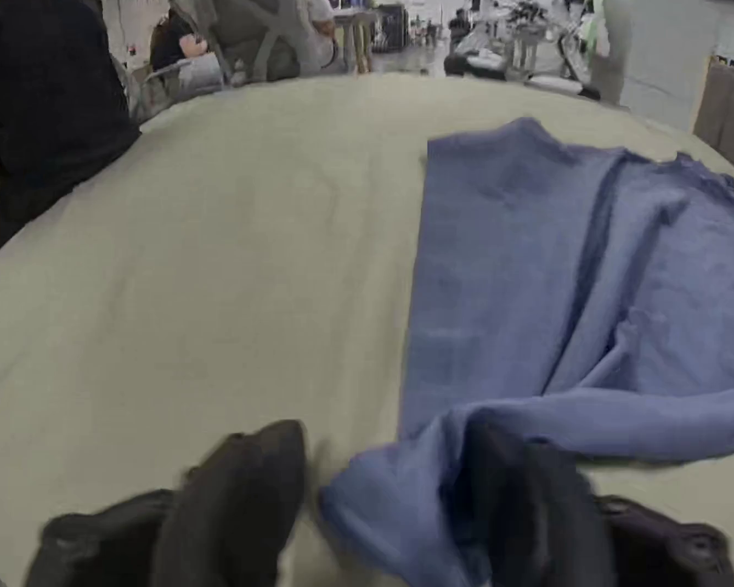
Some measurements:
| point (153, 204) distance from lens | 29.6 cm |
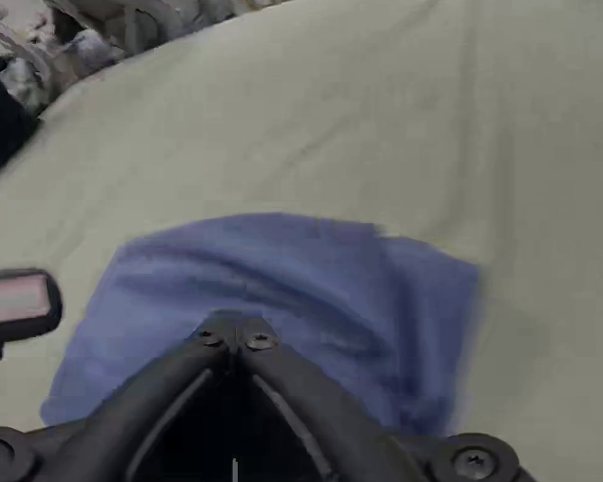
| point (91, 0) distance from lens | 88.5 cm |
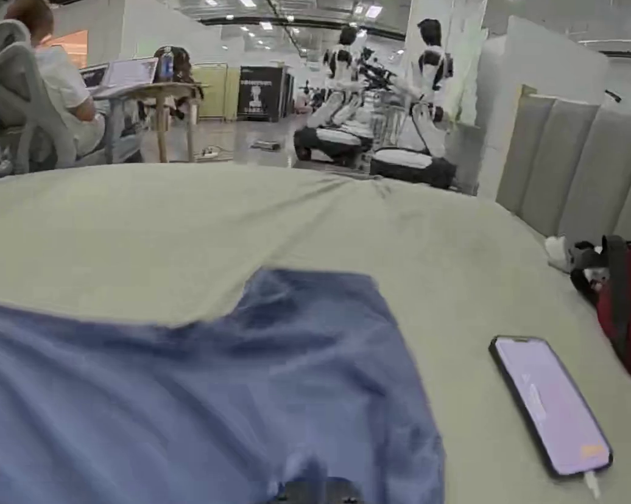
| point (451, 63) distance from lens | 248.3 cm |
